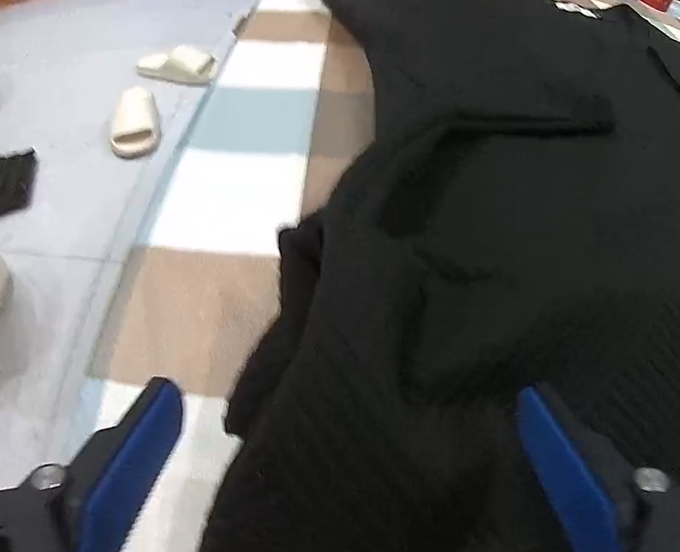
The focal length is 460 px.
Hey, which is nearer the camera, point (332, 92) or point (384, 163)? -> point (384, 163)
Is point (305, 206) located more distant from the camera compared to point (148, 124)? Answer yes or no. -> no
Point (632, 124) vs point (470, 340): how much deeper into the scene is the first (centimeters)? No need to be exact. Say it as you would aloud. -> eleven centimetres
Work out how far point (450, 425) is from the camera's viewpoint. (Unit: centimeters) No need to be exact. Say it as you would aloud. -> fourteen centimetres
